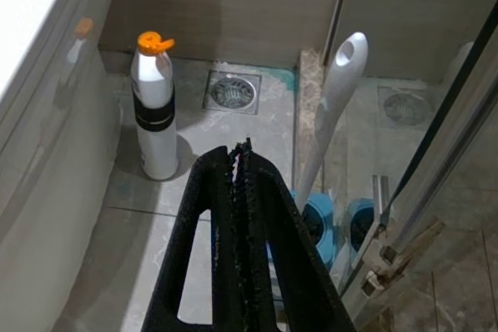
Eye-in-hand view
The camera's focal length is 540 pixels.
the white bottle at <153, 65>/the small round floor drain at <230, 90> closer to camera: The white bottle
grip width for the white bottle at <153, 65>: 55 millimetres
